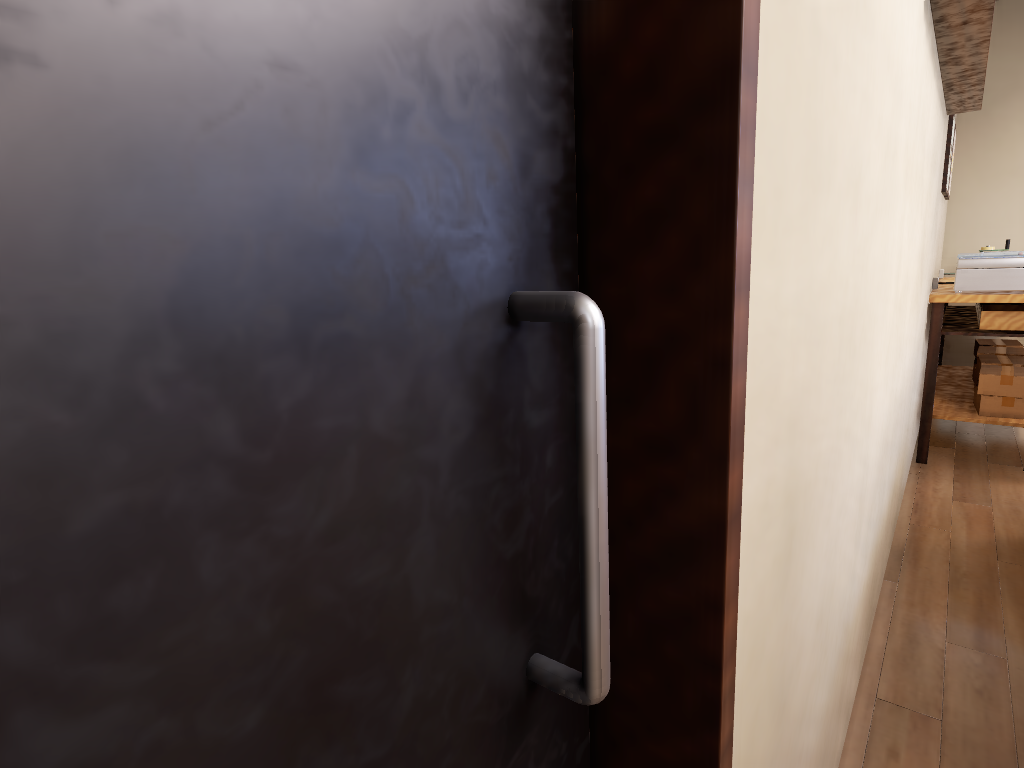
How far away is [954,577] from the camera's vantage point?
205.1 cm

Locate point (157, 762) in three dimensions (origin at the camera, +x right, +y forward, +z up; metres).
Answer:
(-0.127, 0.207, -0.135)

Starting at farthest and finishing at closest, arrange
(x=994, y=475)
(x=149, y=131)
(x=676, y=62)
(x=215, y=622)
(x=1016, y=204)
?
(x=1016, y=204)
(x=994, y=475)
(x=676, y=62)
(x=215, y=622)
(x=149, y=131)

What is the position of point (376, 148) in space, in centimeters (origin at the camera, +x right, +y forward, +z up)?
(-6.1, 25.8, 10.5)

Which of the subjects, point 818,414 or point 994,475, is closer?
point 818,414

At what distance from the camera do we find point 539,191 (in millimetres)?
359

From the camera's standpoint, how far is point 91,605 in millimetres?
186

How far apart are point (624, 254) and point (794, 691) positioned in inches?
26.13

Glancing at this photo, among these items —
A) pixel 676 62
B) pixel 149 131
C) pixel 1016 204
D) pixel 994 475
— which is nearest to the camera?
pixel 149 131

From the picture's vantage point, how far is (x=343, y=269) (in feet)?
0.821

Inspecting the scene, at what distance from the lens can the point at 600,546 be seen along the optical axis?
0.342m

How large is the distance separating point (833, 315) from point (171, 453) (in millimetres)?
749

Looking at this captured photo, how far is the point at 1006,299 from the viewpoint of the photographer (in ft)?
9.044

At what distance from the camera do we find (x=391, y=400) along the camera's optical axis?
27.9cm

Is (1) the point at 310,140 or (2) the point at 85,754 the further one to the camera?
(1) the point at 310,140

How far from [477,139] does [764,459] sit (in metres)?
0.369

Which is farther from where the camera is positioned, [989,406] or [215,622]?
[989,406]

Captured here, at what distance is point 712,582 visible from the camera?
40.7 cm

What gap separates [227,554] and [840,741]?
1.578 metres

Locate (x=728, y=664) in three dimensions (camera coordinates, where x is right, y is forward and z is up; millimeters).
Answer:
(160, 427, -207)

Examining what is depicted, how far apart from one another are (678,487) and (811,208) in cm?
34.3

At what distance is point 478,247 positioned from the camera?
12.55 inches

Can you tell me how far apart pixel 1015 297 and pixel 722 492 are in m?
3.279
